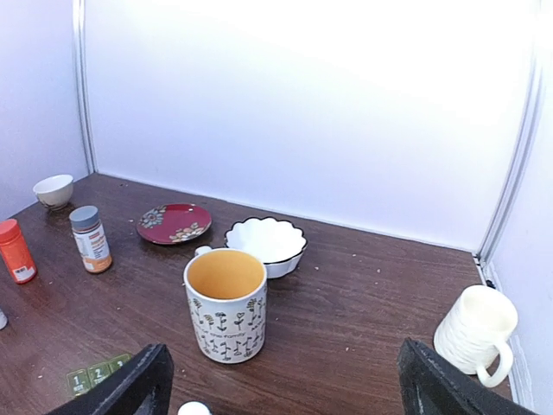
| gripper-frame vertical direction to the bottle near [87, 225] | down |
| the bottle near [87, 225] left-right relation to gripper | left |
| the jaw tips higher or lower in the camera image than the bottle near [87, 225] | lower |
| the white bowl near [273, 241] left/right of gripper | left |
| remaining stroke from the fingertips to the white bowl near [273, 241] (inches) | 15.7 |
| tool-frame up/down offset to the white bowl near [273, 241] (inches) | down by 7.4 |
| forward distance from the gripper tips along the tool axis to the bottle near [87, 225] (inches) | 11.2 |
